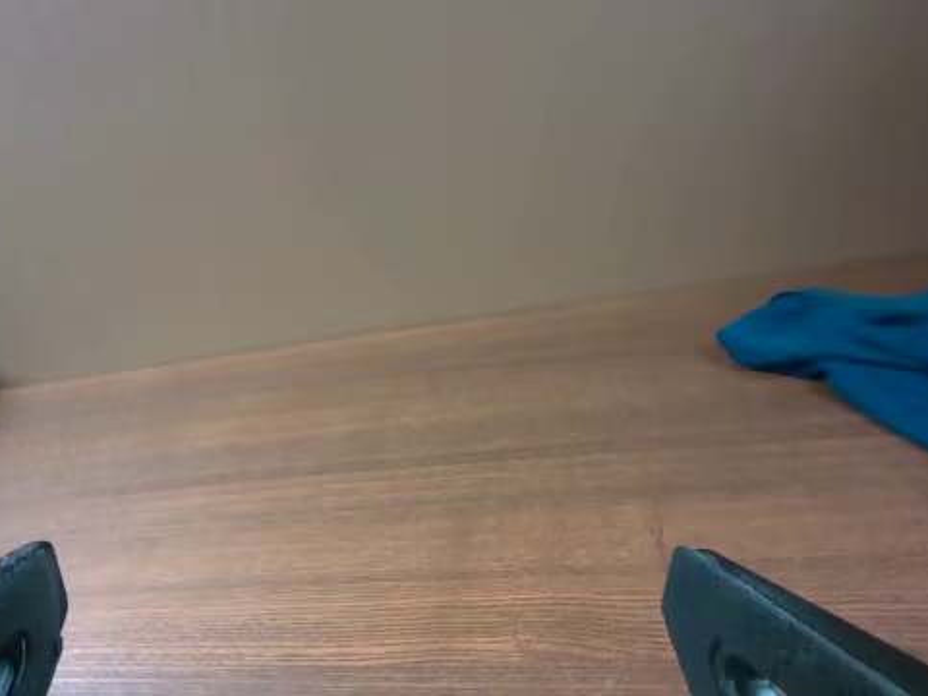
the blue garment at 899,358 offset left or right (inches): 13 to the right
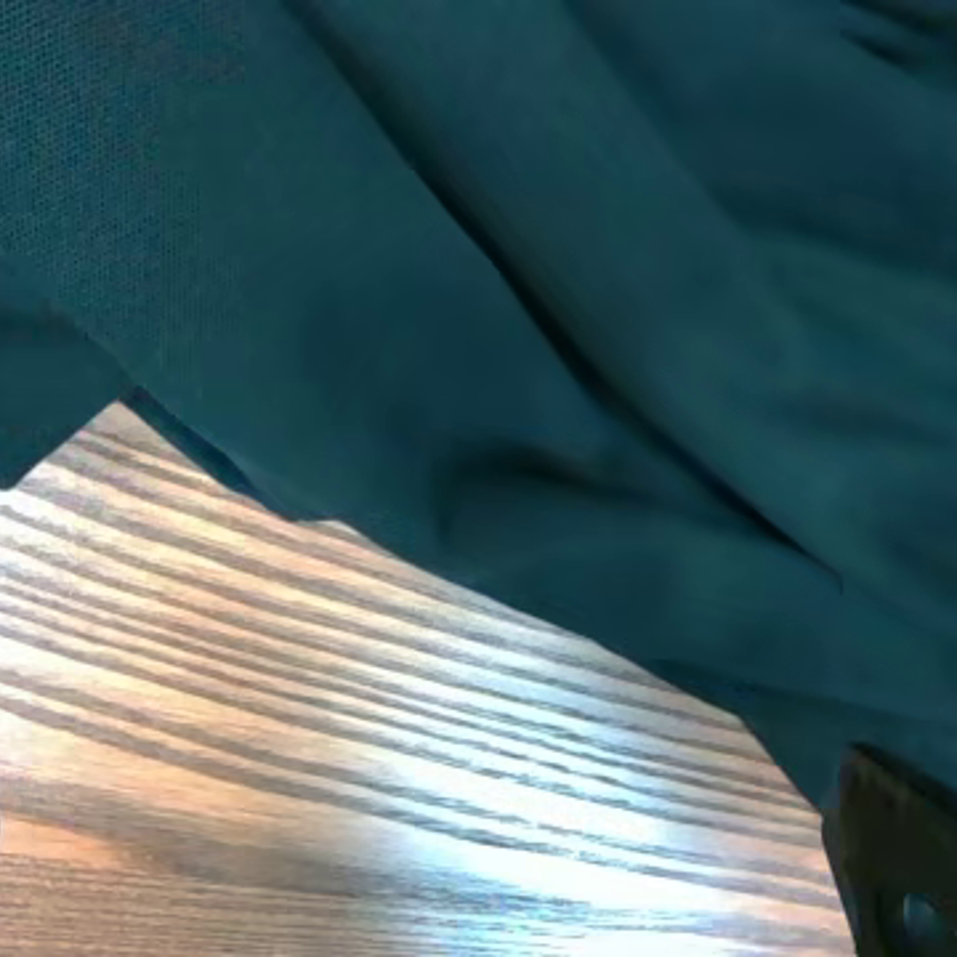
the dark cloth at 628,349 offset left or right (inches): 2 to the right
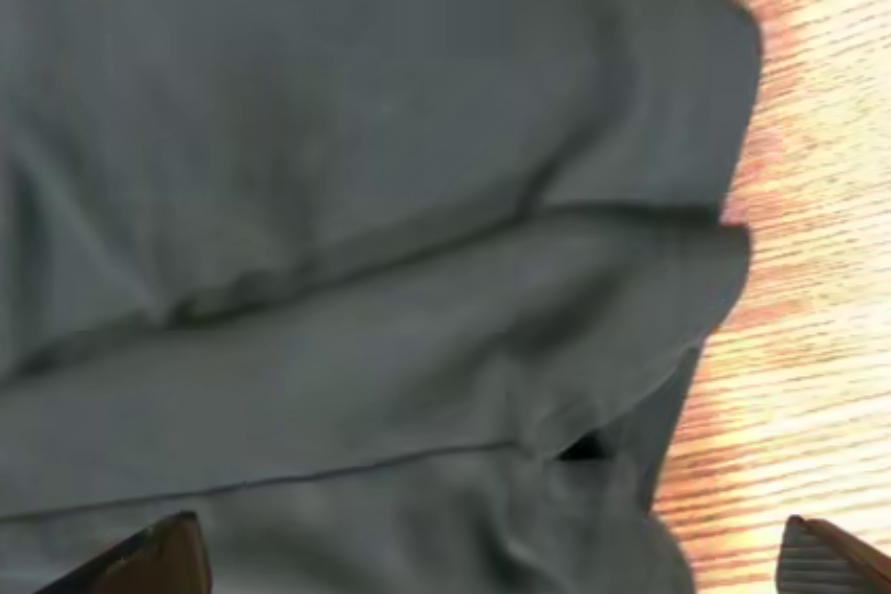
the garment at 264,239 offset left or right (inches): 3 to the left
